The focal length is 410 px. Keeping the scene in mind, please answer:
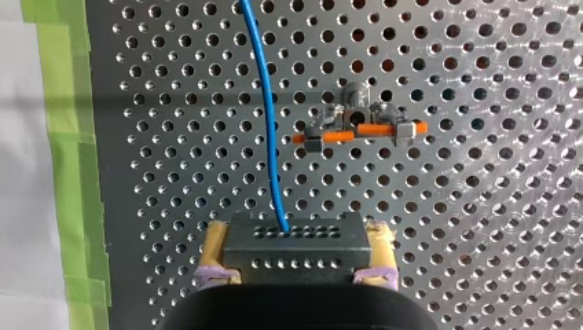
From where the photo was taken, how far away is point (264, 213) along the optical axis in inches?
12.48

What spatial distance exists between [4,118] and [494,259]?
38.3cm

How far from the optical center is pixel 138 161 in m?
0.32

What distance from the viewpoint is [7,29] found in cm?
29.9

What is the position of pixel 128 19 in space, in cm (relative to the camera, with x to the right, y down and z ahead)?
(-11.5, -10.9, 29.0)

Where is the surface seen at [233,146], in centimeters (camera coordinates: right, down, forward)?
(-4.4, -2.2, 30.5)

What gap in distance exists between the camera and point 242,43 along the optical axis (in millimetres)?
288

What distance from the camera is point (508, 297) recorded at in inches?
12.19

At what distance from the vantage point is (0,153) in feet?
1.05

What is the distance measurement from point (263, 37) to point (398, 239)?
0.17 metres

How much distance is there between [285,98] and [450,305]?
7.87 inches

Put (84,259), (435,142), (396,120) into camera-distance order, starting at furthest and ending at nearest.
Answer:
(84,259)
(435,142)
(396,120)

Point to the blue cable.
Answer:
(270, 117)

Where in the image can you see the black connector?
(296, 255)

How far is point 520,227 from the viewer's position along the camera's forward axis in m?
0.29

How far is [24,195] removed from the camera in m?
0.34

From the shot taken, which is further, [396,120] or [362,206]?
[362,206]

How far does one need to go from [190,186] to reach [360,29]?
0.17 metres

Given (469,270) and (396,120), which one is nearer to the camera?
(396,120)
